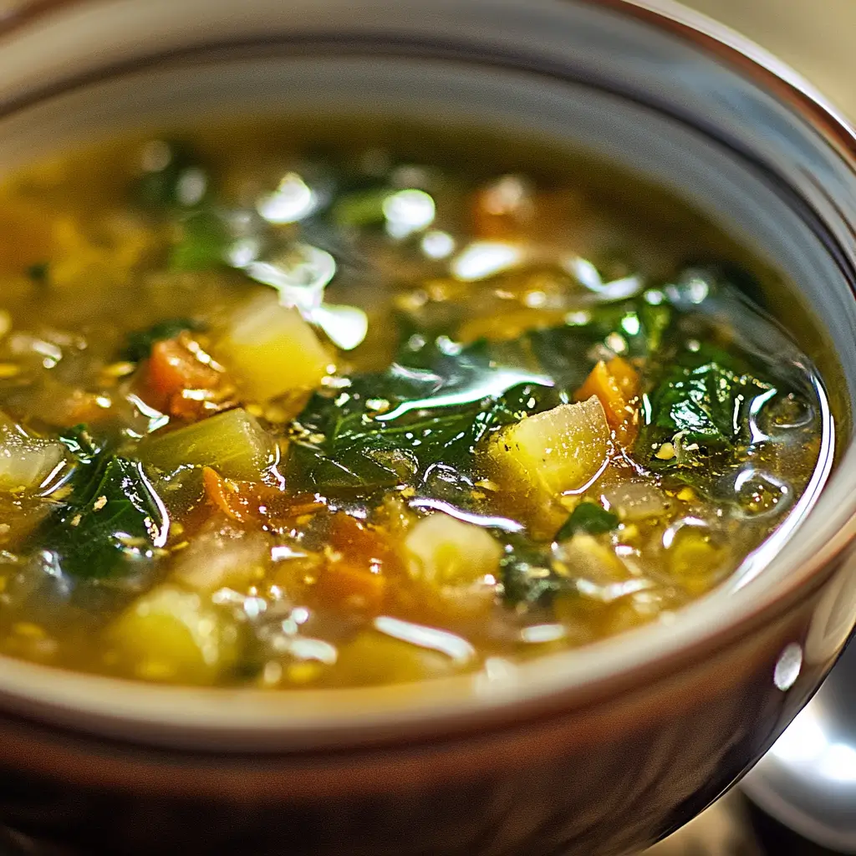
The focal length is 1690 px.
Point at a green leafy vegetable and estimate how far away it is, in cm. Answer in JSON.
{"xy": [409, 423], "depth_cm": 23.7}
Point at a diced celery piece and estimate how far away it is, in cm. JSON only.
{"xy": [213, 447], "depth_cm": 22.9}
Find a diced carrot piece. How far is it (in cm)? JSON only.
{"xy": [255, 500], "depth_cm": 22.5}
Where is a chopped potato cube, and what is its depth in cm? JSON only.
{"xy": [175, 638], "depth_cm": 20.1}
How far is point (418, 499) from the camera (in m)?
0.224
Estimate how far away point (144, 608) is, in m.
0.205
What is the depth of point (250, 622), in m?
0.207
